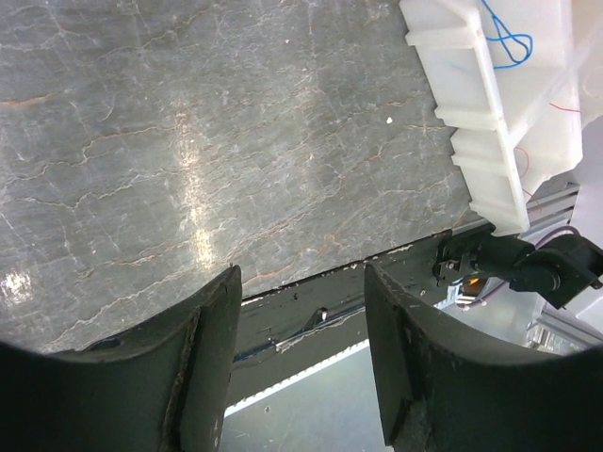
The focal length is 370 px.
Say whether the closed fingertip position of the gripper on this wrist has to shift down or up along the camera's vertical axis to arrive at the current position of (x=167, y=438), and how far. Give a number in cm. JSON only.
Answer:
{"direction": "down", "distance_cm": 2.2}

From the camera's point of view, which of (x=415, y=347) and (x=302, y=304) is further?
(x=302, y=304)

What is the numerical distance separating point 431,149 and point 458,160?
4.2cm

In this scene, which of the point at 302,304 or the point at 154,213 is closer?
the point at 154,213

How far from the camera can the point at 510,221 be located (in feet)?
1.517

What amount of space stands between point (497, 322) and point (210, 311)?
2.340ft

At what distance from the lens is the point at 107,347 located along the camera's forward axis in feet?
0.238

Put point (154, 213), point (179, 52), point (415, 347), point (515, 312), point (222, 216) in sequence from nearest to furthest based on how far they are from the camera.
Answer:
point (415, 347), point (179, 52), point (154, 213), point (222, 216), point (515, 312)

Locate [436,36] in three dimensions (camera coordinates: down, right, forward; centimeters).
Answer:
(-16.5, 11.2, 31.7)

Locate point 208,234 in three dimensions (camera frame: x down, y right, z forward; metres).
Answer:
(0.006, -0.081, 0.303)

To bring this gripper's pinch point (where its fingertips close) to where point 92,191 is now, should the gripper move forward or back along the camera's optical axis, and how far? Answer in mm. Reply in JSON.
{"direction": "forward", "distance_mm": 97}

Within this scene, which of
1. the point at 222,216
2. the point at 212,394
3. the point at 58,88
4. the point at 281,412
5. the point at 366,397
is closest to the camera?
the point at 212,394

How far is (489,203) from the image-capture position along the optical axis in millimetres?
470

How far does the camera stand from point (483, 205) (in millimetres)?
484

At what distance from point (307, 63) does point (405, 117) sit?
13.2 centimetres

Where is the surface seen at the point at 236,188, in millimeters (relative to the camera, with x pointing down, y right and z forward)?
(-31, -59, 304)

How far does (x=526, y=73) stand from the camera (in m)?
0.395

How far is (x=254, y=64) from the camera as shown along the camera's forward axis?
0.915ft

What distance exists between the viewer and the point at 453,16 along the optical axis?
29.0 cm

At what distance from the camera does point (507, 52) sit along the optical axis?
15.87 inches

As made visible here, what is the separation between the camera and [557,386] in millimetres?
40

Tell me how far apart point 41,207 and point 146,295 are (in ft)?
0.321

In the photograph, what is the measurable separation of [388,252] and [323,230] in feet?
0.359

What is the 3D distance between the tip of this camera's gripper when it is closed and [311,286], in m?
0.242

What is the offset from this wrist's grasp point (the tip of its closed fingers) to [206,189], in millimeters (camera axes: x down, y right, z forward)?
(-49, -77, 141)

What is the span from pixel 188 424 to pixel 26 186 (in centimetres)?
21.6

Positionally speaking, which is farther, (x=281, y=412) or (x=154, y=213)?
(x=281, y=412)
